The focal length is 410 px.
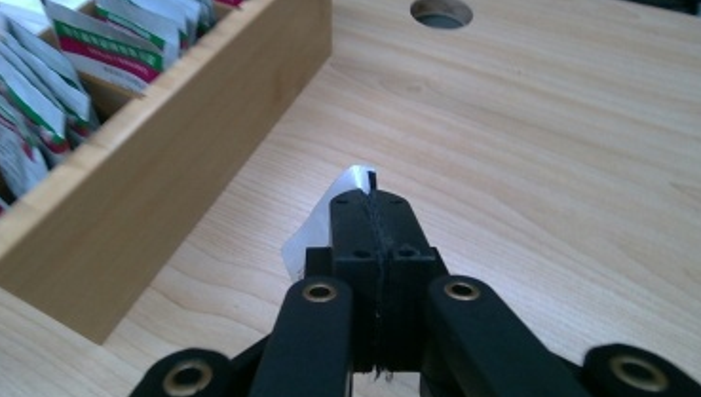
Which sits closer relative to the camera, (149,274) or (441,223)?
(149,274)

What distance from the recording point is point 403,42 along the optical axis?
0.307 m

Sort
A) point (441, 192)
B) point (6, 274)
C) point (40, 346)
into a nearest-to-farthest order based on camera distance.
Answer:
point (6, 274) < point (40, 346) < point (441, 192)

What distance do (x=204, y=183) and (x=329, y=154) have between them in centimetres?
7.4

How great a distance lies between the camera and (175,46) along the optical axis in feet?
0.552

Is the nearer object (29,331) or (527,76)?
(29,331)

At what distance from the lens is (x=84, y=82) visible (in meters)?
0.168

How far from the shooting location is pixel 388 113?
0.866 feet

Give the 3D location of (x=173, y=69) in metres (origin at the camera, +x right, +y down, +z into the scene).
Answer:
(-0.074, -0.054, 0.167)

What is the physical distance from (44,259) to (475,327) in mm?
139

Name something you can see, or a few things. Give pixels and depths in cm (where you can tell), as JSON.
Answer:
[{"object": "tea bag", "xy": [323, 223]}, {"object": "box wall", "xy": [168, 147], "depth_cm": 16.9}]

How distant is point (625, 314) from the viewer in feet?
0.642

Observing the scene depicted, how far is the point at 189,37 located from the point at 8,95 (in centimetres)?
7.4

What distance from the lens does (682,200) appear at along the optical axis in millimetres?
235

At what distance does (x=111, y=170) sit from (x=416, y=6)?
283mm

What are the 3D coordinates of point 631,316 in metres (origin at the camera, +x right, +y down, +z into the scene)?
(0.129, 0.054, 0.195)

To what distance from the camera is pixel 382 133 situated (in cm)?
25.4

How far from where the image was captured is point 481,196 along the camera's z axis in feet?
0.754
